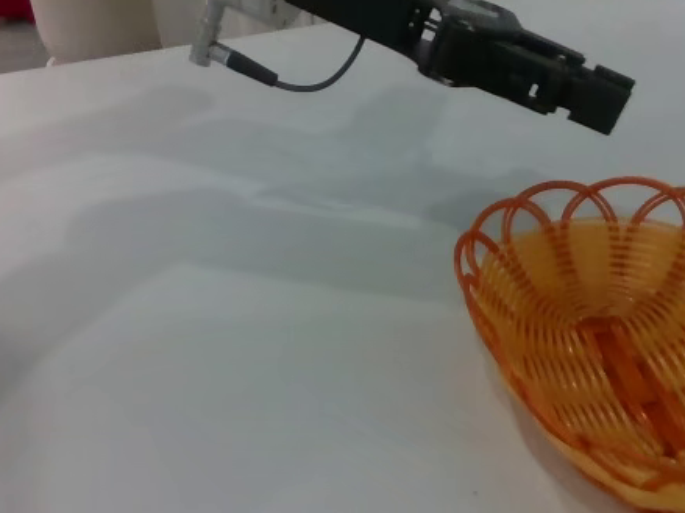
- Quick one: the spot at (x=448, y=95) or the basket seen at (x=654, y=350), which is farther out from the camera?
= spot at (x=448, y=95)
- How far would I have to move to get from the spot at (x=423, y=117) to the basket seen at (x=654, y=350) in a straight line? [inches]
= 10.4
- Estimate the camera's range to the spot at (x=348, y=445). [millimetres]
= 354
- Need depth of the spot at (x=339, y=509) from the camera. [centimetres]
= 32.8
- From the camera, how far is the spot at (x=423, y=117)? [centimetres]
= 59.8
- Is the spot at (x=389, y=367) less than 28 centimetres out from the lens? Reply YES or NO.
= NO
